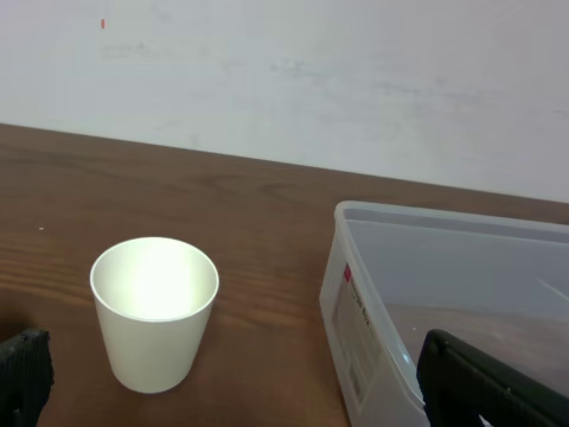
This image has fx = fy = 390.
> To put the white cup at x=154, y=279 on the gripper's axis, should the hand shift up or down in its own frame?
down
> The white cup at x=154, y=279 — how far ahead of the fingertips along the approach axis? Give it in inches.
6.1
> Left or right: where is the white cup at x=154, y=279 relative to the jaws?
left
